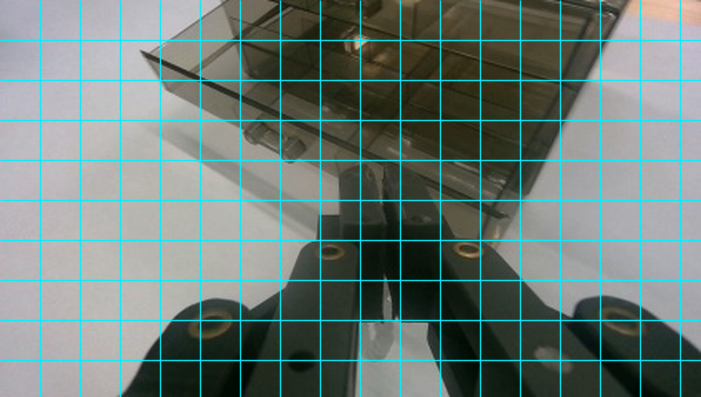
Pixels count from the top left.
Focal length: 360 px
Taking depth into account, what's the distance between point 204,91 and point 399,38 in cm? About 11.2 cm, straight-line.
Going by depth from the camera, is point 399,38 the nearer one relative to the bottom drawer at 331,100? Yes.
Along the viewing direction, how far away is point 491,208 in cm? It's 12.7 cm away.
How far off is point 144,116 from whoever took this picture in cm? Approximately 27.6 cm.
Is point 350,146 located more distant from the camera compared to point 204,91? No.
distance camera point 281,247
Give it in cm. Looks like 19.5 cm.
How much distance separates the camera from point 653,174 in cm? Around 20.6 cm.
